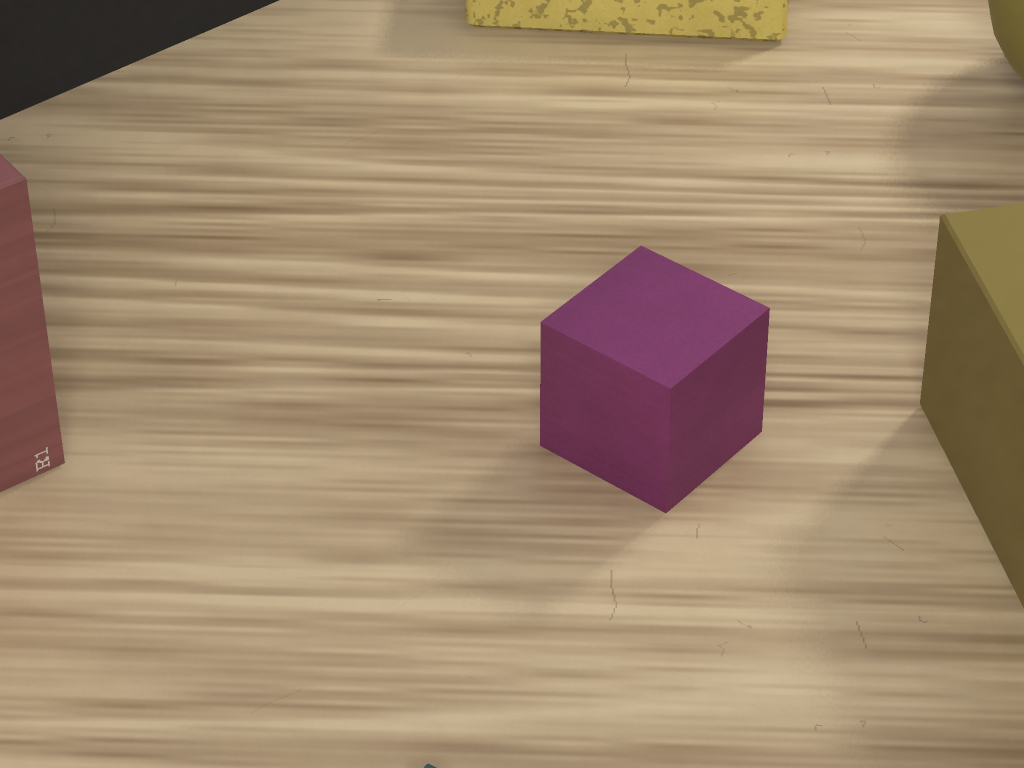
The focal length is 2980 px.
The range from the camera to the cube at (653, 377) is 63.1 cm.
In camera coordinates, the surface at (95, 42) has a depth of 77.7 cm.
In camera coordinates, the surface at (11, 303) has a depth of 63.0 cm.
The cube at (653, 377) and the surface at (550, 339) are 2.8 cm apart.
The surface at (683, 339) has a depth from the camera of 64.1 cm.
